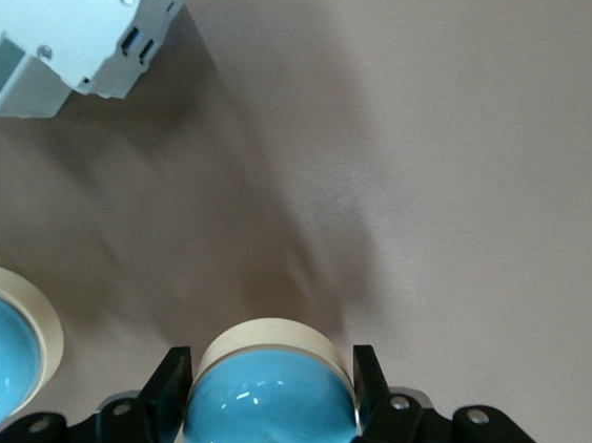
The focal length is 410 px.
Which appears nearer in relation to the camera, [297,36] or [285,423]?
[285,423]

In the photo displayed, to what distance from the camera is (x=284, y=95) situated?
15.4 centimetres

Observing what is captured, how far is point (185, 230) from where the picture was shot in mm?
163

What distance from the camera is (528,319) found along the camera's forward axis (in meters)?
0.183

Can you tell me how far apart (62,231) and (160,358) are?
0.066 meters

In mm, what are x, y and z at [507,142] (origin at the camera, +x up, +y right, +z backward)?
(32, 86, -163)

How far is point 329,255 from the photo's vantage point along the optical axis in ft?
0.556

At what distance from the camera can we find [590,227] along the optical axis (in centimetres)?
17.4

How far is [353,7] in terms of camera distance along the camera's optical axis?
0.485 feet

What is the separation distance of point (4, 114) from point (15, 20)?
0.028m

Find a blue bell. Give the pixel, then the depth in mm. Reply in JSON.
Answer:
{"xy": [271, 392], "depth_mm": 124}

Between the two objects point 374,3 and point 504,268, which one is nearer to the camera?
point 374,3

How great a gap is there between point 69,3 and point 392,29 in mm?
107

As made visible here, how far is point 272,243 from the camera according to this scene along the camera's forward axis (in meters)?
0.167

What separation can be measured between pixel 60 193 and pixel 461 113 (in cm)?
16.0

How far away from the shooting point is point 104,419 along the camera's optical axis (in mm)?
109

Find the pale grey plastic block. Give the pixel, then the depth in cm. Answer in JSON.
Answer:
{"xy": [59, 29], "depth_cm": 11.3}

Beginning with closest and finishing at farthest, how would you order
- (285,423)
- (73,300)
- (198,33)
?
1. (285,423)
2. (198,33)
3. (73,300)

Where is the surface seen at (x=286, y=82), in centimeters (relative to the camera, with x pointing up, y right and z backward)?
(5.3, -0.4, -15.3)
